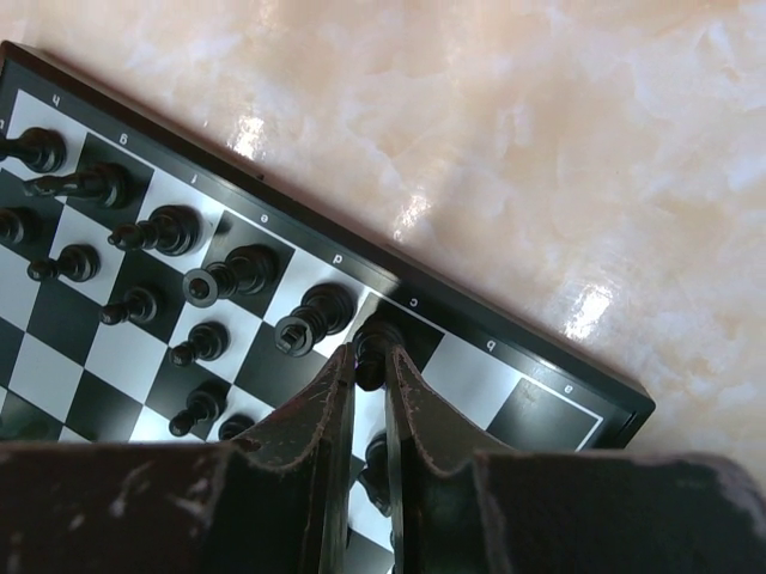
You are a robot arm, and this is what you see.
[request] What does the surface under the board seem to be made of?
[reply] Polished marble or glossy tile
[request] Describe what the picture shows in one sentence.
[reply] A gripper reaches over a chessboard with black chess pieces on it, set on a shiny, cream-coloured marbled surface.
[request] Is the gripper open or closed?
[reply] It is mostly closed, with just a narrow gap between its fingers.
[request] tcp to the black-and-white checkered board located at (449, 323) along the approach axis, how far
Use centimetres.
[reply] About 2.0 centimeters.
